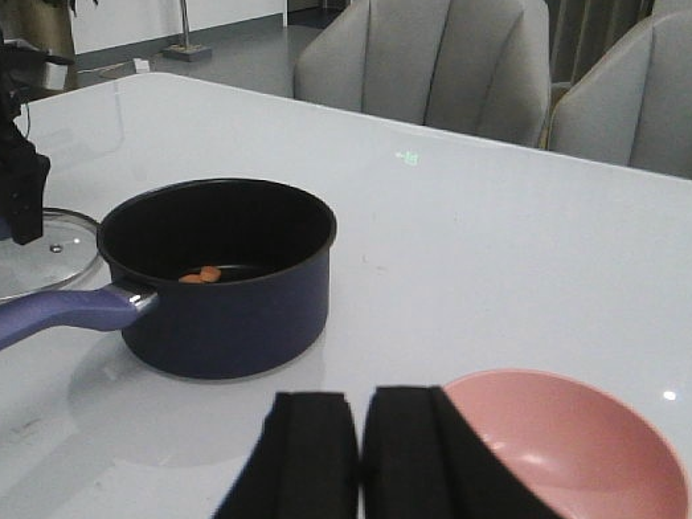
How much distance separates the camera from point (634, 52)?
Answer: 102 centimetres
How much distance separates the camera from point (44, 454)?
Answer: 39 centimetres
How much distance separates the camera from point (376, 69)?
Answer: 125 centimetres
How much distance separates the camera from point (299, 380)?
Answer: 46 centimetres
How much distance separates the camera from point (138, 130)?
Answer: 91 centimetres
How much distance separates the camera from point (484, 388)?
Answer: 38 centimetres
